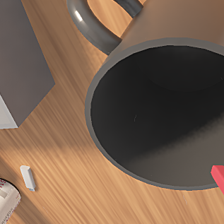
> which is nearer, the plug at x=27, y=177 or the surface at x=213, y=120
the surface at x=213, y=120
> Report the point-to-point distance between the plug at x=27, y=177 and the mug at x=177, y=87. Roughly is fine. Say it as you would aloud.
twenty-three centimetres
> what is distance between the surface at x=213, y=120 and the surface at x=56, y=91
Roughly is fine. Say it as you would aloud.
fourteen centimetres
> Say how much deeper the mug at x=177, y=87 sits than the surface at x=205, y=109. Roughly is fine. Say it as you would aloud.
three centimetres
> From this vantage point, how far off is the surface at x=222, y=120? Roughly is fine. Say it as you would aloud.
seventeen centimetres
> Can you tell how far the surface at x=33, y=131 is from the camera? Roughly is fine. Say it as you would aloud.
thirty centimetres
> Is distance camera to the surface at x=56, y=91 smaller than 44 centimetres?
yes
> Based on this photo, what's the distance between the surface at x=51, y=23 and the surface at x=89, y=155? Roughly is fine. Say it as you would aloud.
fourteen centimetres
